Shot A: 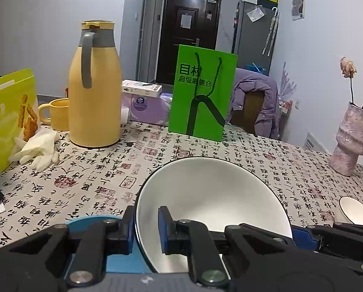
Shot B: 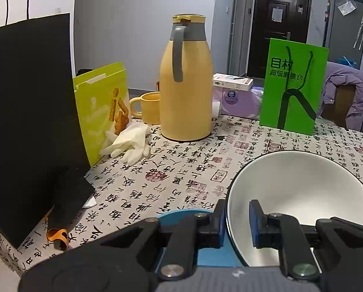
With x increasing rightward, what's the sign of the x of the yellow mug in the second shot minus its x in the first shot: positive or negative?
Positive
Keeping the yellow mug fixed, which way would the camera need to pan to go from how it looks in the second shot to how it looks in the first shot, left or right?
Right
